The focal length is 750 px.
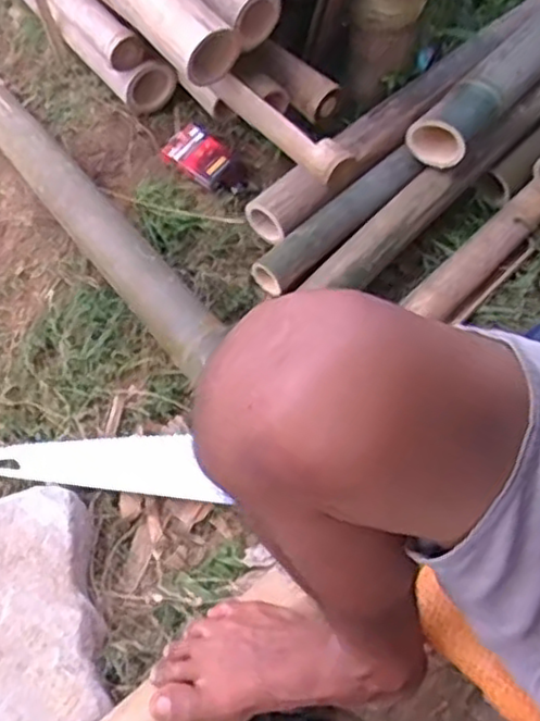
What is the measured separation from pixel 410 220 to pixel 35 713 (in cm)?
67.0

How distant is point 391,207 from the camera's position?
101.0cm

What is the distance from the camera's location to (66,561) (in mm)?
796

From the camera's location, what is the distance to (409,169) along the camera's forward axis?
1009mm

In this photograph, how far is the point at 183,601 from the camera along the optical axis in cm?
81.8

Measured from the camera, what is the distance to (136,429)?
36.78 inches

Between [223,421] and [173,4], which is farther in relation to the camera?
[173,4]

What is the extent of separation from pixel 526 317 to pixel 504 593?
585 millimetres

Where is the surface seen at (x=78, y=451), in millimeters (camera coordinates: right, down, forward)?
(-226, 106, 891)

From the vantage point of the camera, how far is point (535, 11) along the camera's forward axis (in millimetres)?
1102

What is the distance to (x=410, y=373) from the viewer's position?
351 millimetres

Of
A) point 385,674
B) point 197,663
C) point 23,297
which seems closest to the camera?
point 385,674

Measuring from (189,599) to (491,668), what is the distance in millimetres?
322

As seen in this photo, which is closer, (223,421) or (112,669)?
(223,421)

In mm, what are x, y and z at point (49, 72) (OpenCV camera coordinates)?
(-345, -451, 1131)

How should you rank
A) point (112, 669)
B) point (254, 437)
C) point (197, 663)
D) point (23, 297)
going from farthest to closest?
1. point (23, 297)
2. point (112, 669)
3. point (197, 663)
4. point (254, 437)

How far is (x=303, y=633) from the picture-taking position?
2.226 feet

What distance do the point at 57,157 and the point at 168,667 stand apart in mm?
628

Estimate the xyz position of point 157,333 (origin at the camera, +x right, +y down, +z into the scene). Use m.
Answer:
(-0.131, -0.033, 0.861)

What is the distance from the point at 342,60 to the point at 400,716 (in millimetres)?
852

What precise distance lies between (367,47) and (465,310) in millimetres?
403

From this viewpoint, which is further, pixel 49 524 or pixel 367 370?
pixel 49 524

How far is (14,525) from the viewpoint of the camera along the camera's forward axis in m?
0.810
